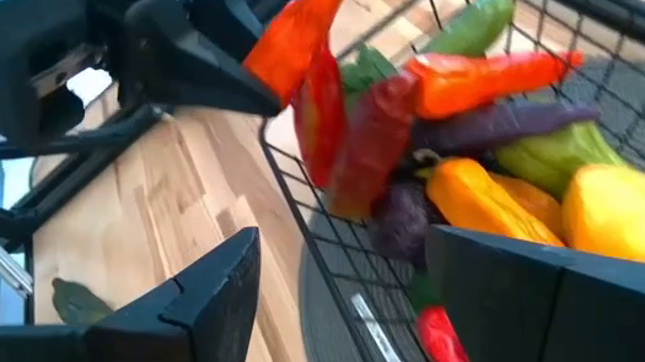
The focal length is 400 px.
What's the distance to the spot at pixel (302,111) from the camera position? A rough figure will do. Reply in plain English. Roughly 24 centimeters.
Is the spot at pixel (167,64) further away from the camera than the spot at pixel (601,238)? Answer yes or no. no
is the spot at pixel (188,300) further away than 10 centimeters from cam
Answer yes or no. no
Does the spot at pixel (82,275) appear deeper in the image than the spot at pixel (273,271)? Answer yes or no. yes
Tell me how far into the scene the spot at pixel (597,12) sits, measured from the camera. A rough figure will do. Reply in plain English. Maybe 35 centimeters.
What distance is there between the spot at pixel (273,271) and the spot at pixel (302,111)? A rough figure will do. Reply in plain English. ~21 centimeters
